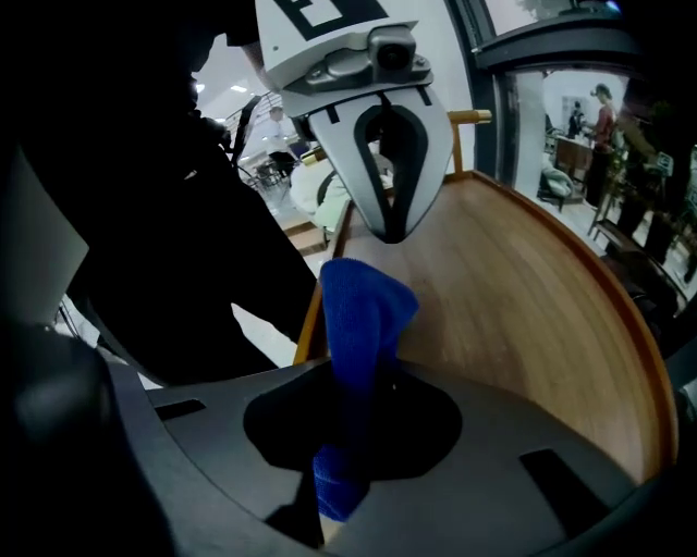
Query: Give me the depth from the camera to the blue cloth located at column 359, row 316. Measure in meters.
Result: The camera is 0.097 meters from the blue cloth located at column 359, row 316.
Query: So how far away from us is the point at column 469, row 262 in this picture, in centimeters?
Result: The camera is 14.9 centimeters from the point at column 469, row 262.
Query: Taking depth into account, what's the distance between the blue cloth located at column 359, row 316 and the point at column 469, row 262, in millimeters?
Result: It comes to 132 millimeters.
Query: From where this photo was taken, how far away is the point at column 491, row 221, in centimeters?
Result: 17.5 centimeters, roughly.
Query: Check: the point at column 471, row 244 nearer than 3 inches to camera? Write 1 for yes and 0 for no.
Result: 0
